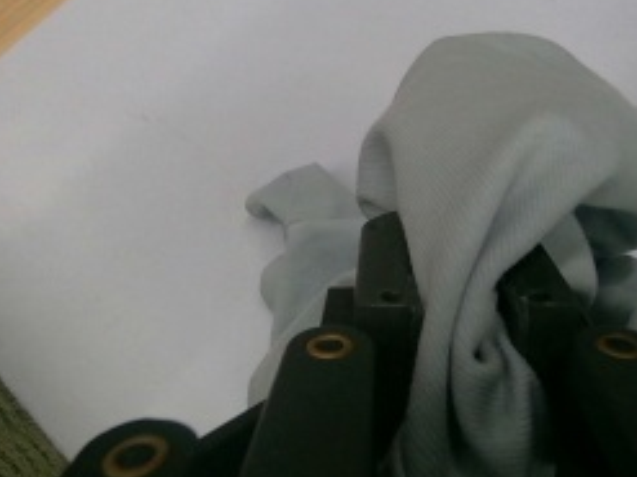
the point at (112, 264) distance from viewpoint ... 0.338 meters
the point at (560, 34) distance from viewpoint ... 0.327 meters
the point at (181, 42) distance from viewpoint ... 0.356 meters
the point at (496, 413) distance from viewpoint ... 0.079 meters
the point at (88, 117) distance from viewpoint ... 0.355 meters
the point at (37, 380) distance from viewpoint ... 0.332 meters
the point at (535, 150) z-depth ... 0.086 meters
3D dist the point at (560, 34) to the point at (112, 264) ... 0.302 meters
